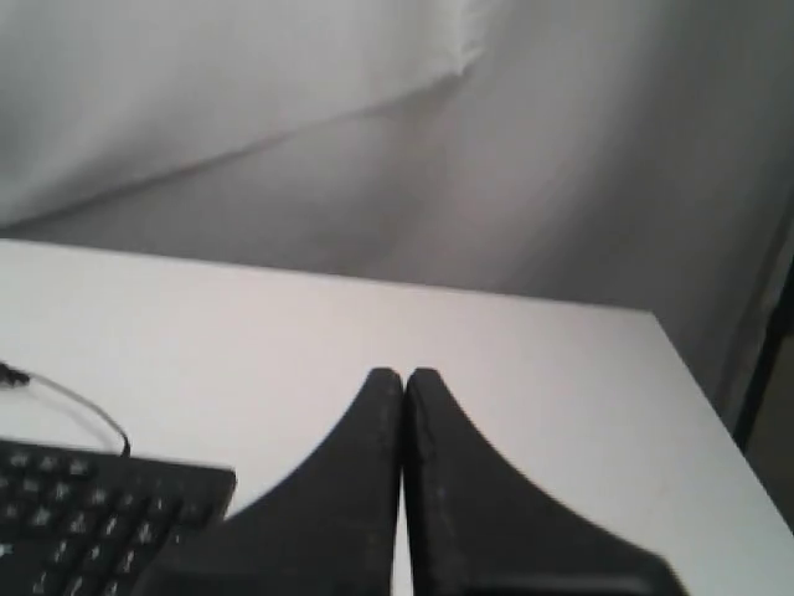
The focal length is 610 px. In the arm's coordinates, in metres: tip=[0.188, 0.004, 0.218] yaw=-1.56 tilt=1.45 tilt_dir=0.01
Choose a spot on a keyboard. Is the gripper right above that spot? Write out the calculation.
Keyboard: pixel (87, 515)
Where the gripper would land: below the image
Error right in the image ≈ -0.161 m
Error up in the image ≈ 0.166 m
Image right, in the arm's axes = (cos(yaw), sin(yaw)) = (cos(-1.56), sin(-1.56)) = (0.011, -1.000)
Image up, in the arm's axes = (-sin(yaw), cos(yaw)) = (1.000, 0.011)
Move = error right × image right + error up × image up = -0.161 × (0.011, -1.000) + 0.166 × (1.000, 0.011) = (0.164, 0.163) m
Target = tip + move = (0.188, 0.004) + (0.164, 0.163) = (0.352, 0.167) m
Distance to move = √(0.164² + 0.163²) = 0.231 m
Lined up (within 0.02 m)? 0.231 ≥ 0.02, so no
